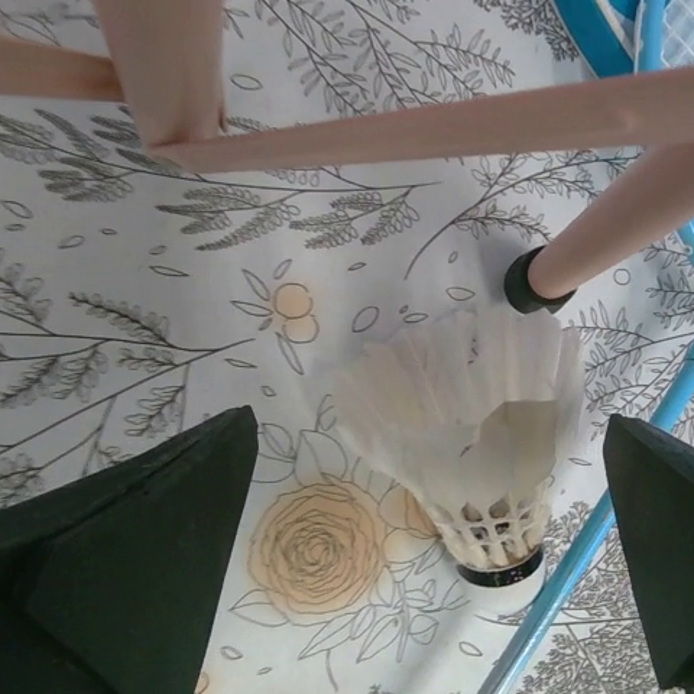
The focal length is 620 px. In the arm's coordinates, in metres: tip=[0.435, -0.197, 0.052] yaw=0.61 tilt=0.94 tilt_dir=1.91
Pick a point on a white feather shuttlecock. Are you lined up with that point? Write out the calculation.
White feather shuttlecock: pixel (476, 434)
Spot straight below the gripper: (419, 428)
Gap right in the image ≈ 0.013 m
Gap up in the image ≈ -0.001 m
Image right, in the arm's axes = (cos(yaw), sin(yaw)) = (cos(0.61), sin(0.61)) = (0.820, 0.573)
Image up, in the arm's axes = (-sin(yaw), cos(yaw)) = (-0.573, 0.820)
Move = gap right × image right + gap up × image up = 0.013 × (0.820, 0.573) + (-0.001) × (-0.573, 0.820) = (0.011, 0.007) m
New position = tip + move = (0.435, -0.197) + (0.011, 0.007) = (0.446, -0.190) m
Distance to move = √(0.011² + 0.007²) = 0.013 m
Lined up (within 0.02 m)? 0.013 < 0.02, so yes
